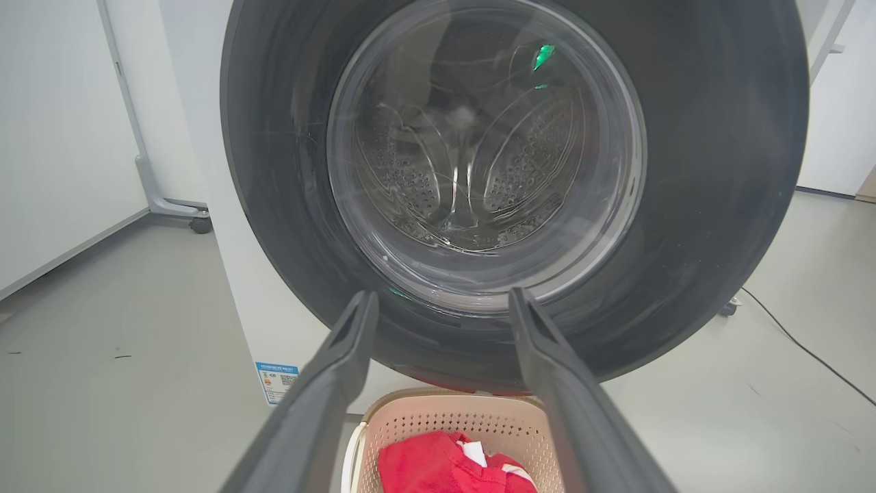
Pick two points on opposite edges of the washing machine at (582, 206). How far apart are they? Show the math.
Real size ≈ 50.6 cm
Edge pixels: (211, 206), (787, 206)
Size in pixels = 787 - 211 = 576 px
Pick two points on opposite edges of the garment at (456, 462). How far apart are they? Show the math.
Real size ≈ 19.1 cm
Edge pixels: (378, 462), (515, 462)
Size in pixels = 515 - 378 = 137 px
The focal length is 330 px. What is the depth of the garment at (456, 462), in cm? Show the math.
Distance from the camera = focal length · real size / size in pixels = 330 · 19.1 / 137 = 46.0 cm
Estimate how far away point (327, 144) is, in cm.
33.2
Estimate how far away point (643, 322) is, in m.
0.307
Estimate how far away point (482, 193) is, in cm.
39.7
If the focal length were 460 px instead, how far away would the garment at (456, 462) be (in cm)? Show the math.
Distance from the camera = focal length · real size / size in pixels = 460 · 19.1 / 137 = 64.1 cm
